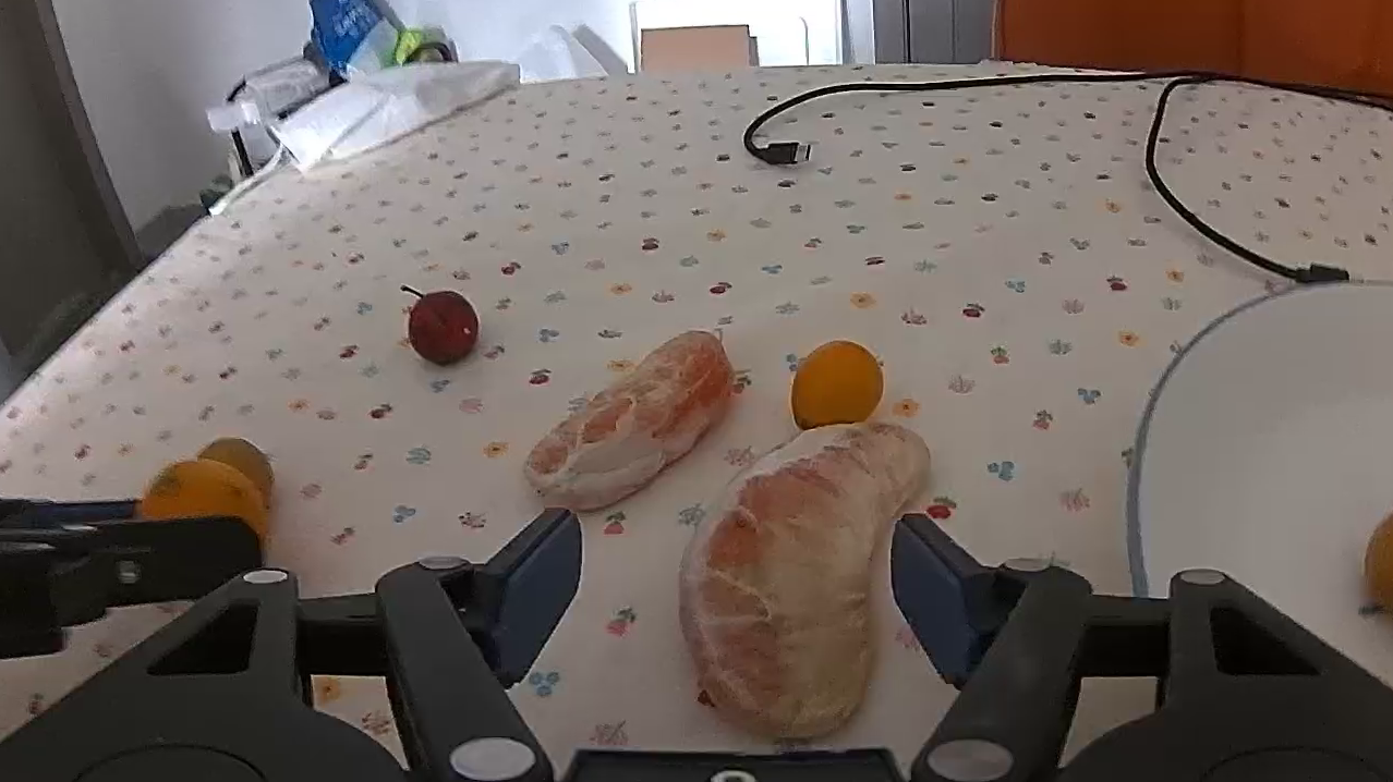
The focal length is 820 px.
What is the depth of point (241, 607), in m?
0.07
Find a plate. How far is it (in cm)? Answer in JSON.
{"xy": [1312, 411], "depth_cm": 17.3}
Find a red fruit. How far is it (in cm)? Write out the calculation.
Pixel: (440, 322)
Edges: (443, 291), (443, 364)
Apparent size = 364 − 291 = 73 px
Actual size ≈ 2.5 cm
Depth = focal length × actual size / apparent size = 820 × 2.5 / 73 = 28.1 cm
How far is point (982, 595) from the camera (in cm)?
9.5
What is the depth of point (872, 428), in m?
0.20
